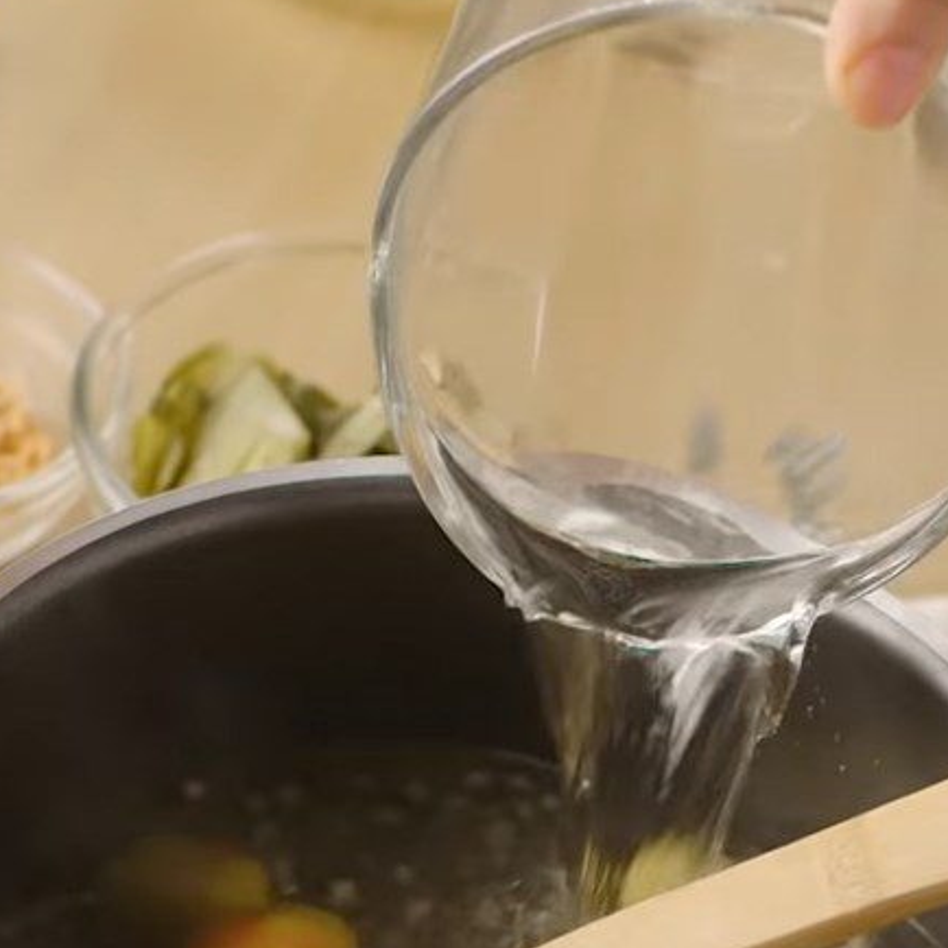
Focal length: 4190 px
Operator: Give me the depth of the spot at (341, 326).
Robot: about 875 millimeters
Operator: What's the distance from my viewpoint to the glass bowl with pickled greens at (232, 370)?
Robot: about 833 millimeters
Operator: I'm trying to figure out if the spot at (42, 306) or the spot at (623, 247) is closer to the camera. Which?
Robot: the spot at (623, 247)
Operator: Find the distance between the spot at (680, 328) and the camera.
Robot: about 710 millimeters
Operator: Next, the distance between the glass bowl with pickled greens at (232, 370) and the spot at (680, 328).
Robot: about 148 millimeters
